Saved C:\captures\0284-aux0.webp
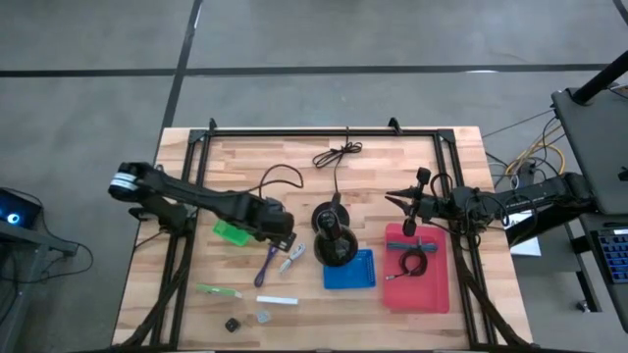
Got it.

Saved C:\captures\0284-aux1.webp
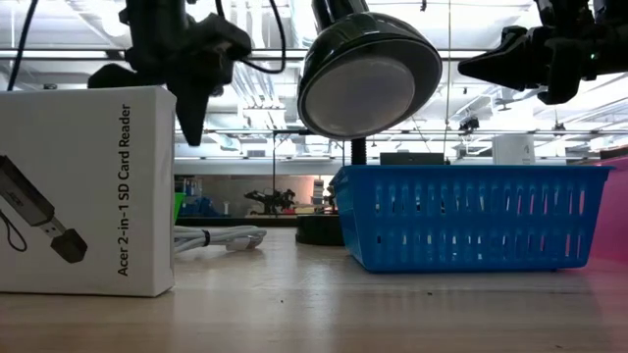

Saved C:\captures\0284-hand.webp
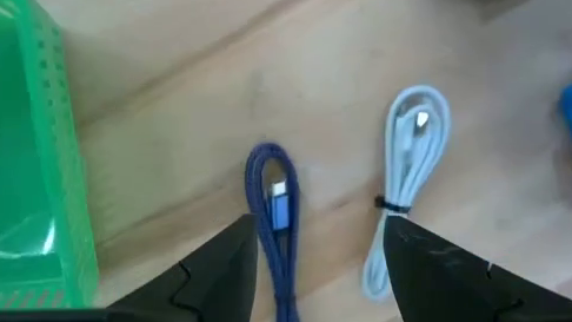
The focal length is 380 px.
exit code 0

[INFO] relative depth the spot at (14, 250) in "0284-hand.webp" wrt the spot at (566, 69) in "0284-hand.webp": -0.029 m.
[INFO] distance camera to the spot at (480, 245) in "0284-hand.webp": 0.233 m.
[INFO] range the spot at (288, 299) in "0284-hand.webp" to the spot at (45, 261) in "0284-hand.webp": 0.129 m.
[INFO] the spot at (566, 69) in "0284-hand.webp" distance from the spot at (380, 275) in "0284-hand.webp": 0.160 m.
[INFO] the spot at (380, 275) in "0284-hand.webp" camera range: 0.206 m.
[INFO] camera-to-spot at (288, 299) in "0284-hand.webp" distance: 0.215 m.
